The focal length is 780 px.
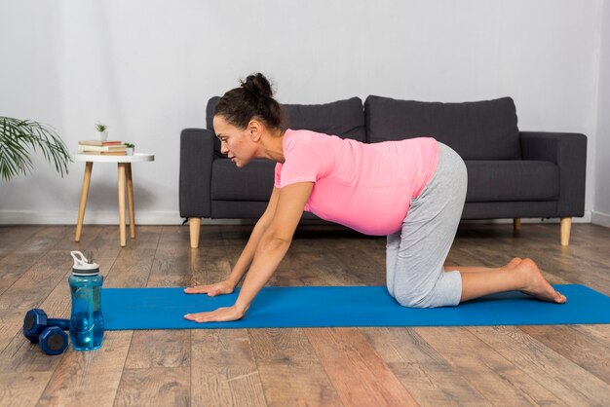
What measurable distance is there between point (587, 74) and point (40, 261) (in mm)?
3684

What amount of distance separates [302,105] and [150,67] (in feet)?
3.28

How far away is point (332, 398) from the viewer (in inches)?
65.2

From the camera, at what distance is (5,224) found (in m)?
4.72

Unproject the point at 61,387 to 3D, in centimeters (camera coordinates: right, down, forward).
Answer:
(-54, 41, 172)

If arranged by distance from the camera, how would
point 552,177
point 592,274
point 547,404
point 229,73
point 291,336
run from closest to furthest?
point 547,404 → point 291,336 → point 592,274 → point 552,177 → point 229,73

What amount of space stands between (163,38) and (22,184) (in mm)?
1235

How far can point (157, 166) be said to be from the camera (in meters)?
4.82

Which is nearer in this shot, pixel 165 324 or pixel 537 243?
pixel 165 324

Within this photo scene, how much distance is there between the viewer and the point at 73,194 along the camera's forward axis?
478 cm

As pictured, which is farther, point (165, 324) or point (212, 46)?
point (212, 46)

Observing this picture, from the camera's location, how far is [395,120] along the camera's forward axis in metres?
4.47

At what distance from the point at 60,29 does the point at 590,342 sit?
144 inches

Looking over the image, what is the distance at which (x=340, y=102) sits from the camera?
454cm

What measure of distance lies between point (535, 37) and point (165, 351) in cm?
390

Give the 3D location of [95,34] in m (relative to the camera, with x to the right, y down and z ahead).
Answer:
(-1.26, -1.02, 4.67)

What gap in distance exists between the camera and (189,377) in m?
1.80

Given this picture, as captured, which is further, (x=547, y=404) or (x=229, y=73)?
(x=229, y=73)

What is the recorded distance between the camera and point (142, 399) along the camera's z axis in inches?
64.7

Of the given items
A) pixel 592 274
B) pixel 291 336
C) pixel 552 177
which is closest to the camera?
pixel 291 336

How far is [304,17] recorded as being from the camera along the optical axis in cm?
484

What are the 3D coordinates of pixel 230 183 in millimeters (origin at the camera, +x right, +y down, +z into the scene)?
(-374, -100, 3900)

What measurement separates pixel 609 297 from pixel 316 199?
1.18 meters
